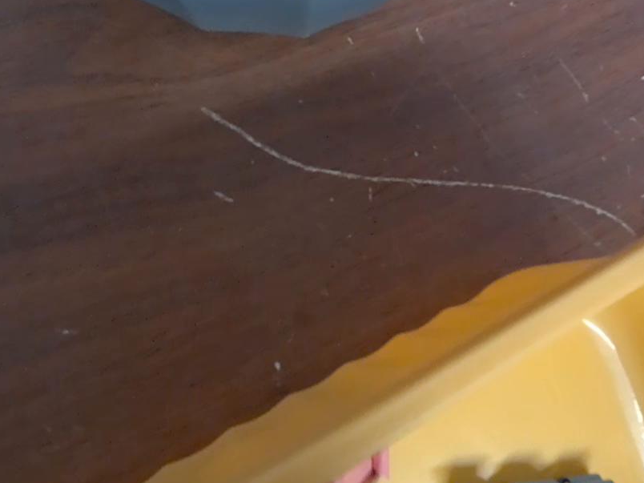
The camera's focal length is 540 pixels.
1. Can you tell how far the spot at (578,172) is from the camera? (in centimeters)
Looks like 17.1 centimeters.
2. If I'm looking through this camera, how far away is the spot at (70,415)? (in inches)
It's about 4.9 inches away.
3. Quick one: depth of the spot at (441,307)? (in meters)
About 0.155 meters.
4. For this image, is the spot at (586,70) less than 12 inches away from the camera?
yes
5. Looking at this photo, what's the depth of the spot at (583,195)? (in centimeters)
I'd estimate 17.2 centimeters.
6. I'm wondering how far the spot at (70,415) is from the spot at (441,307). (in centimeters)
The distance is about 9.8 centimeters.
